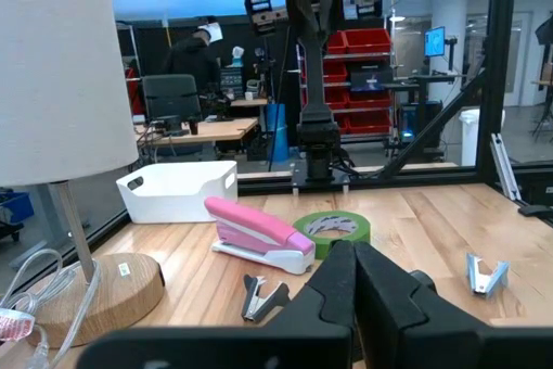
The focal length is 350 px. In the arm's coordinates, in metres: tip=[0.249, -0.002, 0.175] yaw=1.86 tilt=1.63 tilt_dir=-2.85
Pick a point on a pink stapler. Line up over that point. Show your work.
Pink stapler: pixel (260, 239)
Where the gripper would land: below the image
Offset right in the image ≈ -0.101 m
Offset up in the image ≈ 0.338 m
Image right, in the arm's axes = (cos(yaw), sin(yaw)) = (cos(1.86), sin(1.86)) = (-0.285, 0.958)
Image up, in the arm's axes = (-sin(yaw), cos(yaw)) = (-0.958, -0.285)
Move = offset right · image right + offset up · image up = -0.101 · (-0.285, 0.958) + 0.338 · (-0.958, -0.285) = (-0.295, -0.193) m
Goal = tip + move = (0.249, -0.002) + (-0.295, -0.193) = (-0.046, -0.195) m
Distance to move = √((-0.295)² + (-0.193)²) = 0.353 m
Lined up to begin with (within 0.02 m)? 0.353 ≥ 0.02, so no
